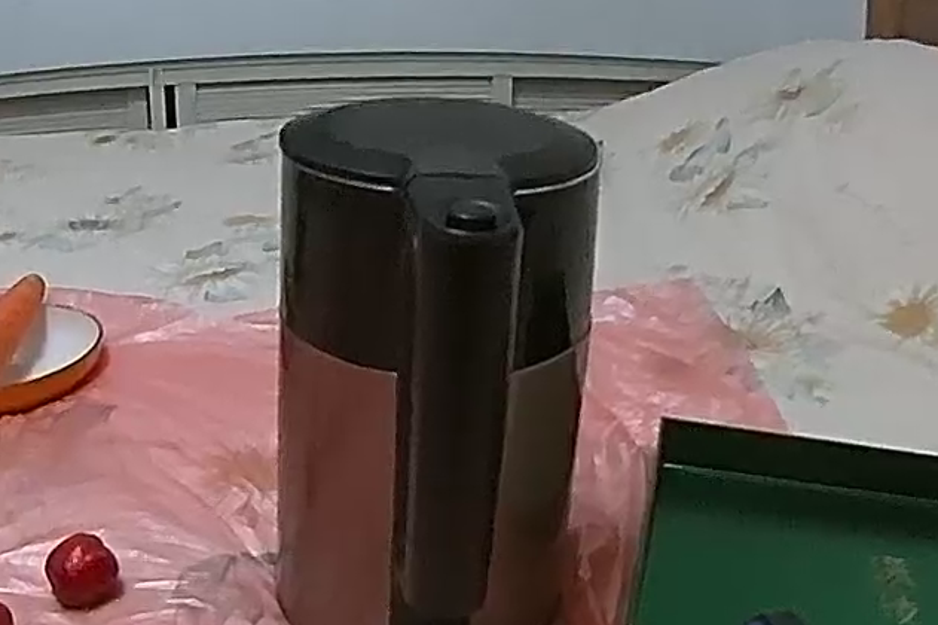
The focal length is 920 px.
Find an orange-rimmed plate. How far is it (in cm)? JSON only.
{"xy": [58, 357], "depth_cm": 68.2}
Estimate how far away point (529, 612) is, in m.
0.40
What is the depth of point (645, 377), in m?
0.61
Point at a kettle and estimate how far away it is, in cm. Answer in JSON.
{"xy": [439, 231], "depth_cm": 26.0}
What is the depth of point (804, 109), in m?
1.04
